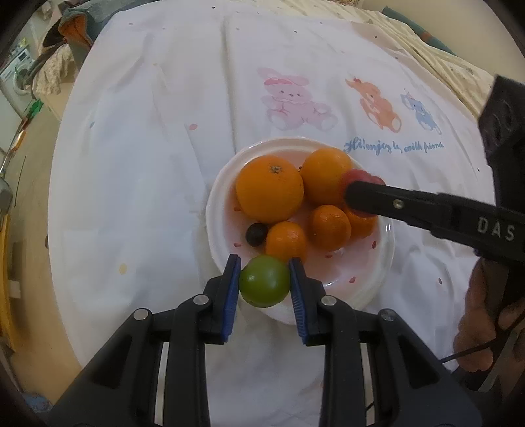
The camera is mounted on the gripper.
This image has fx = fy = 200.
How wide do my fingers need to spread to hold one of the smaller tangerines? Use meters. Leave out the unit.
0.041
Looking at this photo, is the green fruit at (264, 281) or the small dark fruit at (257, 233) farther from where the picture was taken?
small dark fruit
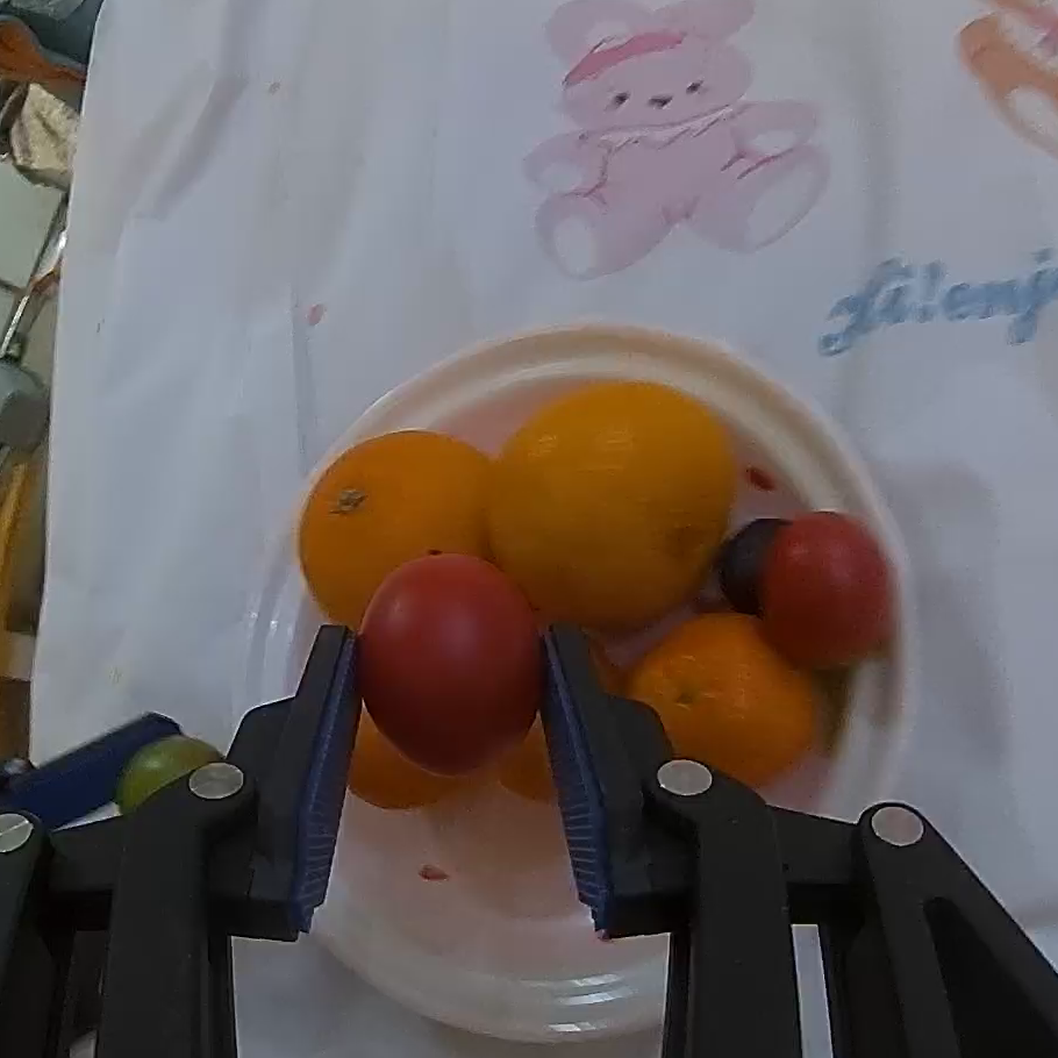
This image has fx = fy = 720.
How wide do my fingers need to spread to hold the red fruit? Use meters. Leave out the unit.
0.028
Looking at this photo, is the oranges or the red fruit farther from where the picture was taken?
oranges
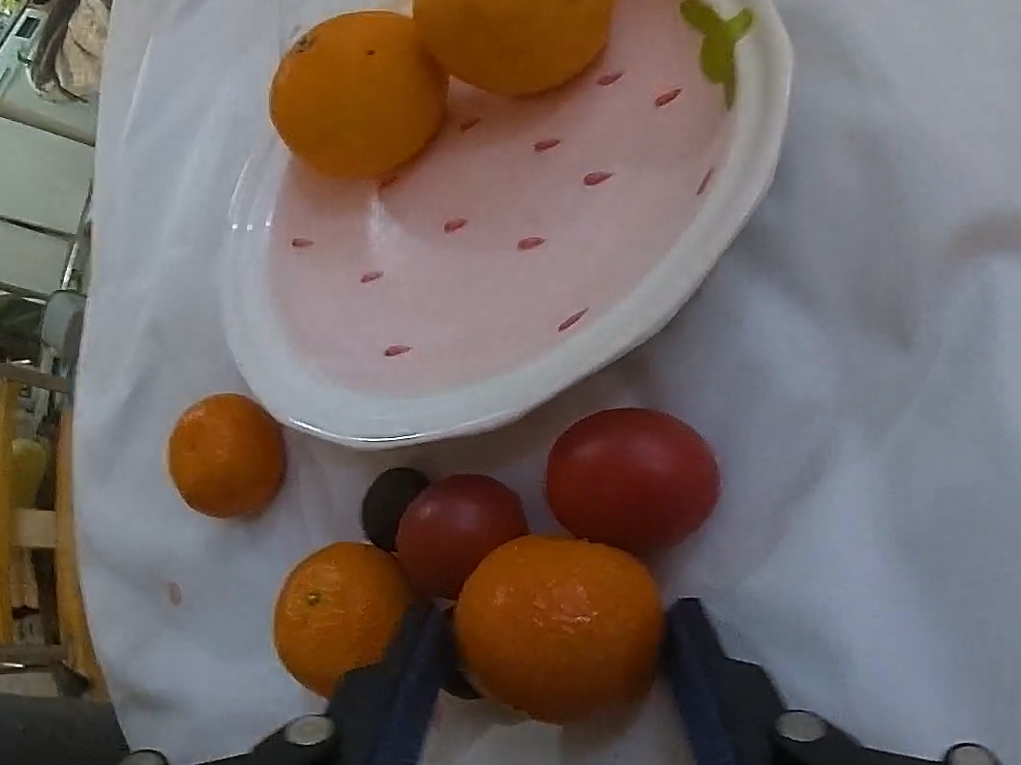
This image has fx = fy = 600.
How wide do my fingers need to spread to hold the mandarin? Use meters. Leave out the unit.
0.040
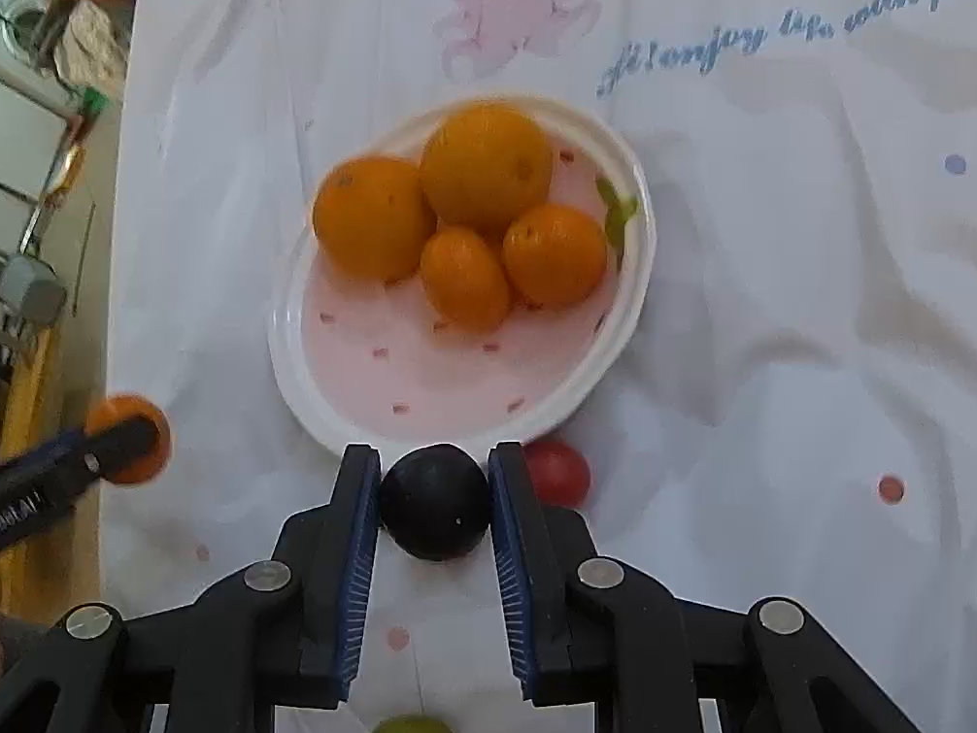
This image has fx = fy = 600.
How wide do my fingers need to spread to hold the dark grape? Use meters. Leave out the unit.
0.023
